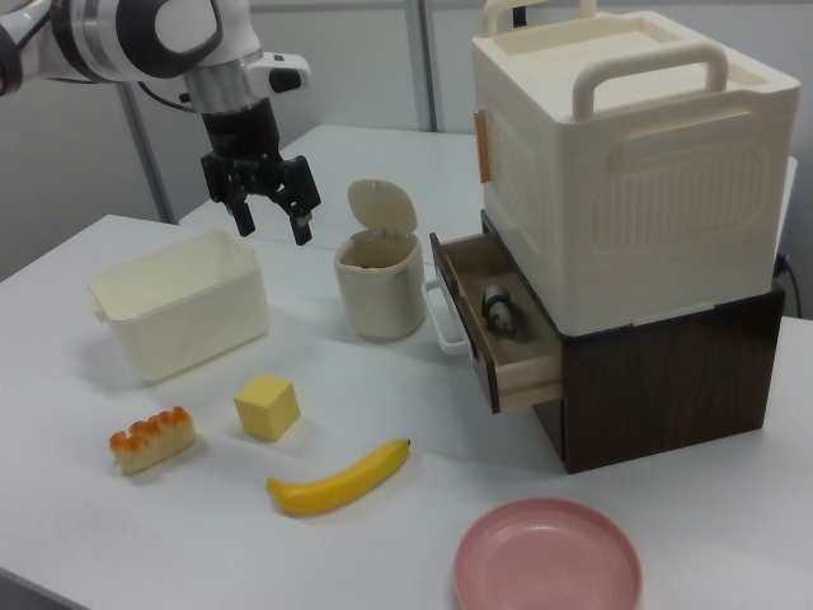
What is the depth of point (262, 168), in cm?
85.3
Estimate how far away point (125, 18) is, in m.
0.670
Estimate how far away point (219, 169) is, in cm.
90.3
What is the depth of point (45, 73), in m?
0.735
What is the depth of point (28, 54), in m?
0.713
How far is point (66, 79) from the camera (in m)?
0.763
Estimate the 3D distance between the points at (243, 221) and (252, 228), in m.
0.017
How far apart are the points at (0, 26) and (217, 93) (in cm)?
19.9
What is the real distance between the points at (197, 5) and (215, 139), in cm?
15.6
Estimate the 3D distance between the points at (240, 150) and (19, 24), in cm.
23.2
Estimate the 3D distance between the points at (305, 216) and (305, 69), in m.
0.162
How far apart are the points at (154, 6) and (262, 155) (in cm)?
20.6
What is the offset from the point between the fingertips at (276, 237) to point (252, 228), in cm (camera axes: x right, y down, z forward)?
-3.4, -1.3, 2.6
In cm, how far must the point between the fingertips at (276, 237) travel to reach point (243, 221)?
4.8
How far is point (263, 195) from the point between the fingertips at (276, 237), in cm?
6.2
